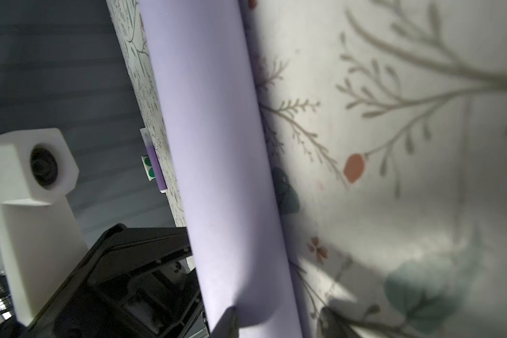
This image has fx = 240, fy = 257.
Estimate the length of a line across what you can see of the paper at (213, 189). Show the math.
Actual size ≈ 3.5 cm
Opposite edges: (180, 196), (272, 179)
Size in pixels = sqrt((272 - 180)^2 + (196 - 179)^2) = 94 px
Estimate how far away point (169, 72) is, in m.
0.08
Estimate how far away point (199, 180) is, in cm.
8.3
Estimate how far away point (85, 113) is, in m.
0.52
